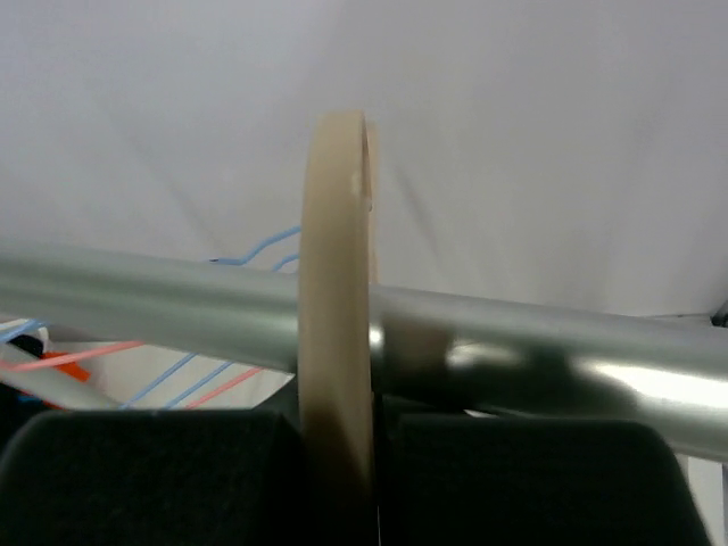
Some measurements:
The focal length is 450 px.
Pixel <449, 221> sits 0.467 meters from the camera.
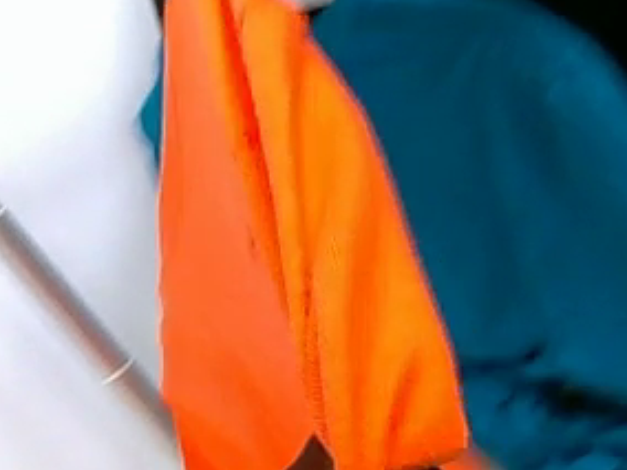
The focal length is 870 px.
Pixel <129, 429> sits 0.819 meters from the camera.
